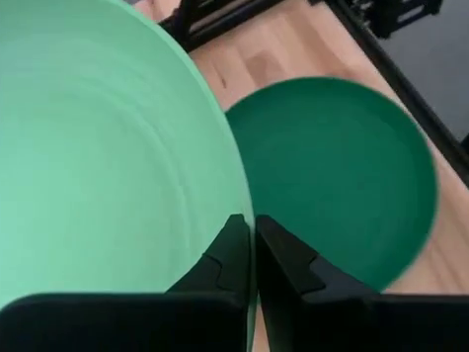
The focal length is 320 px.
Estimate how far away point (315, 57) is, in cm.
43.9
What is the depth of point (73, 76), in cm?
14.8
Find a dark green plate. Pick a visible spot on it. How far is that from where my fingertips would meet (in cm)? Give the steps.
Where the fingertips would meet: at (254, 233), depth ≈ 11.0 cm
Dark green plate: at (337, 159), depth ≈ 36.0 cm
Forward = object depth - fingertip depth = 36.0 - 11.0 = 25.0 cm
Right of the fingertips ≈ 11.6 cm
Down from the fingertips ≈ -3.9 cm
Straight-line distance = √(forward² + right² + down²) = √(25.0² + 11.6² + (-3.9)²) = 27.8 cm
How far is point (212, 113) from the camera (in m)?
0.12
